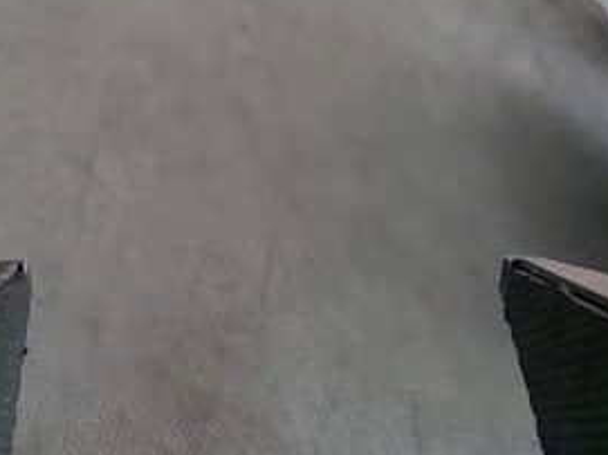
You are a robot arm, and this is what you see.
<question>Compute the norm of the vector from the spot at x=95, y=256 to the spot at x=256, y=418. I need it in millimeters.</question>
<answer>Estimated: 32 mm.</answer>
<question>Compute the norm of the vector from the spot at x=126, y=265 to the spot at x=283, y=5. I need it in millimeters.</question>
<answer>Estimated: 80 mm.</answer>
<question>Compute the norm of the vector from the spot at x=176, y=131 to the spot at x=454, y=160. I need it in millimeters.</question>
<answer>Estimated: 64 mm.</answer>
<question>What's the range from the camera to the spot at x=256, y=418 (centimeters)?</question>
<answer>It's 12.3 cm away.</answer>
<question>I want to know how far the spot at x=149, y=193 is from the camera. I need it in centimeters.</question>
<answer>Looks like 13.6 cm.</answer>
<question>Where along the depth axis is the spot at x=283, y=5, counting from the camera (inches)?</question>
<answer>About 7.2 in.</answer>
